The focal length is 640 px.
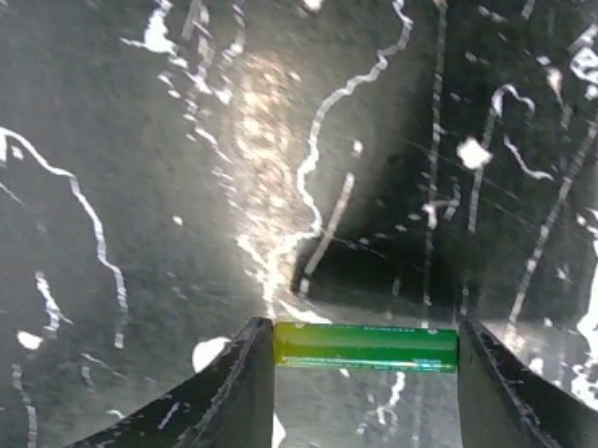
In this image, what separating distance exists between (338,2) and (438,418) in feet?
0.352

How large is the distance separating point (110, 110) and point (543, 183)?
4.08 inches

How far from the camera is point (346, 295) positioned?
160 mm

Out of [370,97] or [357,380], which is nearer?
[370,97]

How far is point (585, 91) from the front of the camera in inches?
5.09

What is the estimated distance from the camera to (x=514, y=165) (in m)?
0.138

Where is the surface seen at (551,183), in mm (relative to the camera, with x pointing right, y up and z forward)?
(57, 9, 137)

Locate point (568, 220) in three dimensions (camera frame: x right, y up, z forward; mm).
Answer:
(62, 1, 139)

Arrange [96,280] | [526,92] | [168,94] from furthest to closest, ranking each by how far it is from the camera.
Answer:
[96,280] → [168,94] → [526,92]

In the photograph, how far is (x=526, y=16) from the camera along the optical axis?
0.420 ft

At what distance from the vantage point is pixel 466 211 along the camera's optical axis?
145mm

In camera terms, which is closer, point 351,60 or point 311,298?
point 351,60

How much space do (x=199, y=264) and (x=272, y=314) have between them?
2.3 centimetres

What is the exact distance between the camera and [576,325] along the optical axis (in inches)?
5.78

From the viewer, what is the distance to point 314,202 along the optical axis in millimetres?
154

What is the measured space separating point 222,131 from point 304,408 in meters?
0.078

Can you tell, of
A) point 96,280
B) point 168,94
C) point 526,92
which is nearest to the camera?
point 526,92

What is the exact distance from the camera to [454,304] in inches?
6.03

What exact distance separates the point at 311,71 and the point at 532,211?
0.059 metres

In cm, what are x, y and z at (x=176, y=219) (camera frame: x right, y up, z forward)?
(-3.0, 0.1, 16.5)

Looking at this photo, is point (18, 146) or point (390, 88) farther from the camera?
point (18, 146)

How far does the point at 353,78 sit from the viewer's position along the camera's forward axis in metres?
0.142
